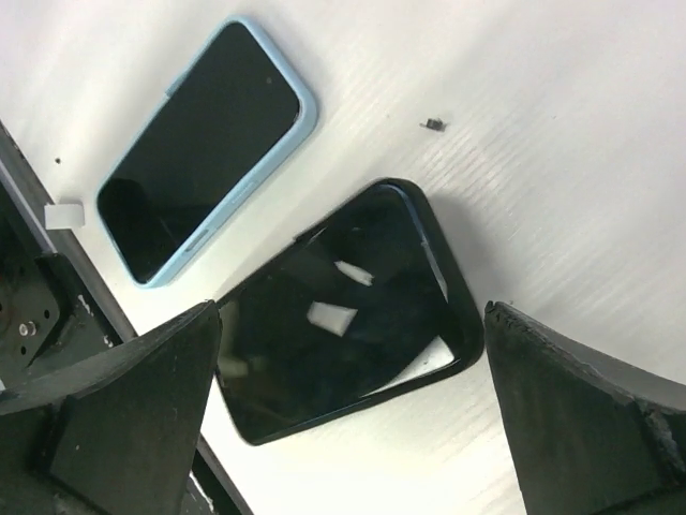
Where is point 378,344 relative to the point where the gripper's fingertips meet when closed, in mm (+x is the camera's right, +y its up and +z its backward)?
(13, -20, -46)

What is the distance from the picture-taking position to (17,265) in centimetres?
32.5

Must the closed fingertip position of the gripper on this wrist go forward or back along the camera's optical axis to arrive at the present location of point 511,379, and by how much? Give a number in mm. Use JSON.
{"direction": "back", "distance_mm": 28}

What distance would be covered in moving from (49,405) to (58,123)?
0.308 metres

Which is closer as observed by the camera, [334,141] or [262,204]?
[334,141]

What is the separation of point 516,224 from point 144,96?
8.87 inches

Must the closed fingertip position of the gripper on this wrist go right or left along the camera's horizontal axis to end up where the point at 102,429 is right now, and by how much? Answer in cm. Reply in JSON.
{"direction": "left", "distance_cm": 4.5}

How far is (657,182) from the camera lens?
6.38 inches

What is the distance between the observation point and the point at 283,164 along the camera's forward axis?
0.768 ft

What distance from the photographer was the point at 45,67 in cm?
32.0

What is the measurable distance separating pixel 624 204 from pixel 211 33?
0.220 metres

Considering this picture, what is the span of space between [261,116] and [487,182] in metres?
0.112

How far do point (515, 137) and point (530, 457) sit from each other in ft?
0.405

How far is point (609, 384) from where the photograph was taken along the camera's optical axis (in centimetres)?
8.0

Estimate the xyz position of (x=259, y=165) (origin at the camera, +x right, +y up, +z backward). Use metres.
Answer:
(-0.040, 0.044, -0.225)

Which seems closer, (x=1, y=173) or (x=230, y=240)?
(x=230, y=240)

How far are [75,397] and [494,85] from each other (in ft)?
0.585

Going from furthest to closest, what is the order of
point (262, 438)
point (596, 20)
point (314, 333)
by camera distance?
point (262, 438)
point (314, 333)
point (596, 20)

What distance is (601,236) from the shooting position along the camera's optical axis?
0.561 ft

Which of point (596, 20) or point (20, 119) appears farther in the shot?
point (20, 119)

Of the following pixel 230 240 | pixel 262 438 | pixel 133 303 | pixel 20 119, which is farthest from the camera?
pixel 20 119

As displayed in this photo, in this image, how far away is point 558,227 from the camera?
178 mm

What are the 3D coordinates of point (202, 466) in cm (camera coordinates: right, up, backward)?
(-8.2, -12.2, -27.1)

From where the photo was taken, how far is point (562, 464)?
9.2 cm

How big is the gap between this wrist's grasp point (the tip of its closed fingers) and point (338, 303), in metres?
0.054

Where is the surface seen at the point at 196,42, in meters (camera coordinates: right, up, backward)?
(-0.081, 0.119, -0.257)

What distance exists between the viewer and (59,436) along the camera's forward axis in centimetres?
7.0
